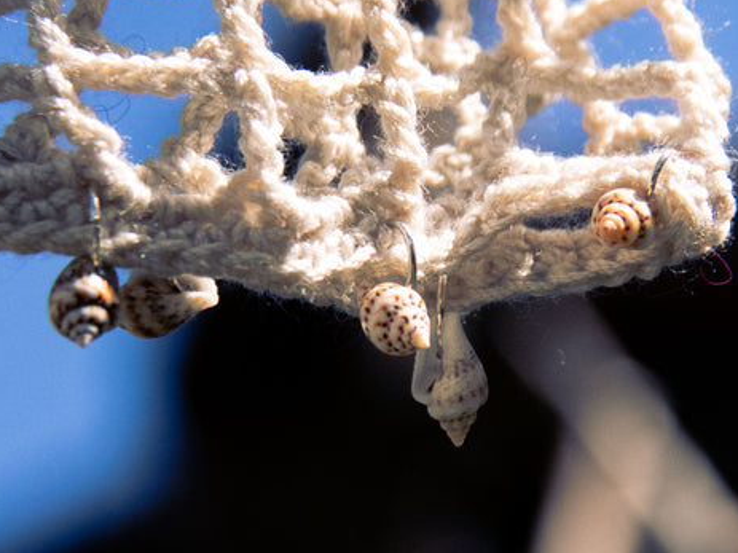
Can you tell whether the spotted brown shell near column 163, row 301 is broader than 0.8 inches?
no

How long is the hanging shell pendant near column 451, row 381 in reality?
roughly 0.8 inches

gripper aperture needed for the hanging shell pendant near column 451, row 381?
roughly 0.5 inches

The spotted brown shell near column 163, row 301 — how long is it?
roughly 0.5 inches

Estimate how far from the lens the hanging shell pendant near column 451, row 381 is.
roughly 6.4 inches

